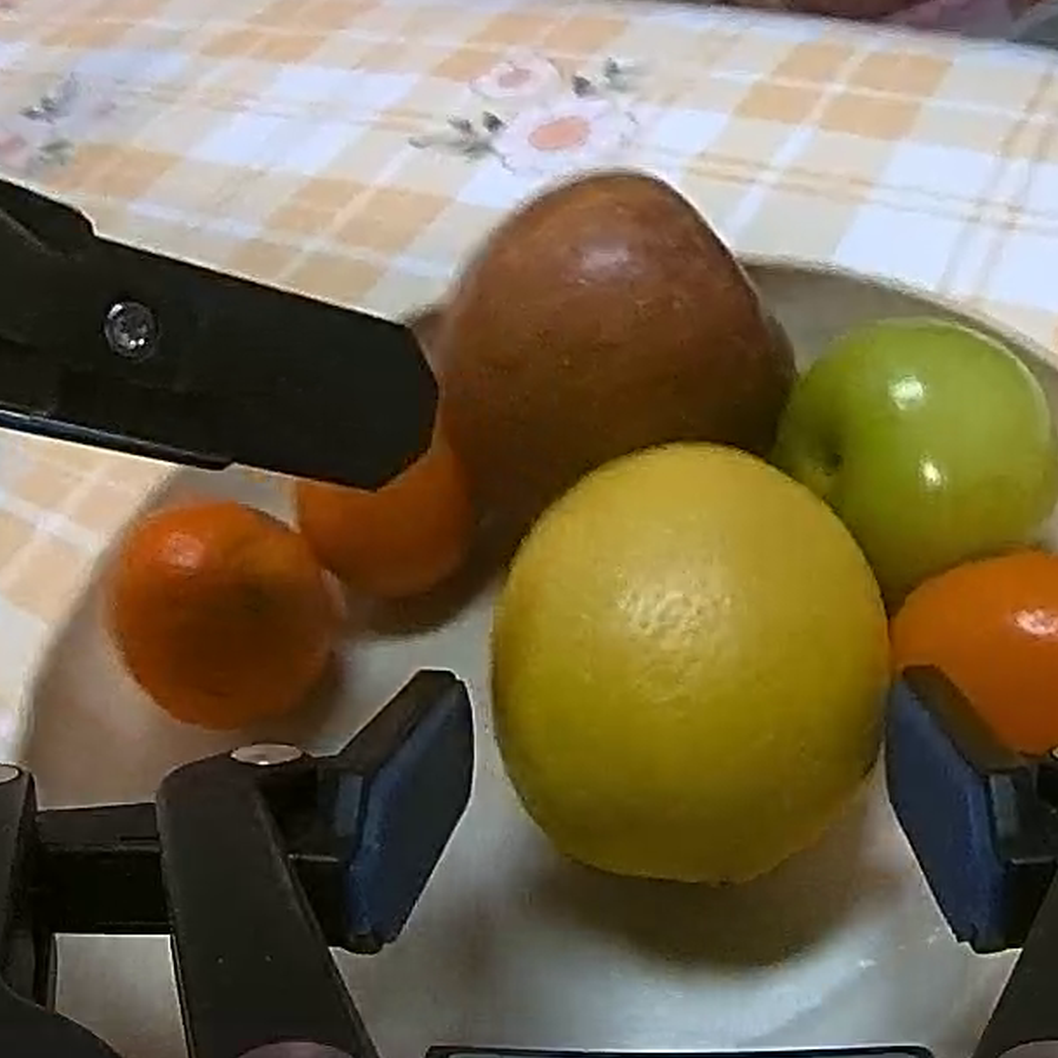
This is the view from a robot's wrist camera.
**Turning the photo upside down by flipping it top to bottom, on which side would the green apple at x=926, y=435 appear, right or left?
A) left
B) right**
B) right

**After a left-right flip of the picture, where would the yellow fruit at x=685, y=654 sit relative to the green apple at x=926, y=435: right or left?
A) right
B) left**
A) right

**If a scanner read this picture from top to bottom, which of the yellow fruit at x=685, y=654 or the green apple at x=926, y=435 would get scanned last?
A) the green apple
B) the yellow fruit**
B) the yellow fruit

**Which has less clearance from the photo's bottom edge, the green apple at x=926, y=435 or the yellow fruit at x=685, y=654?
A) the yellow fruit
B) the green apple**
A) the yellow fruit

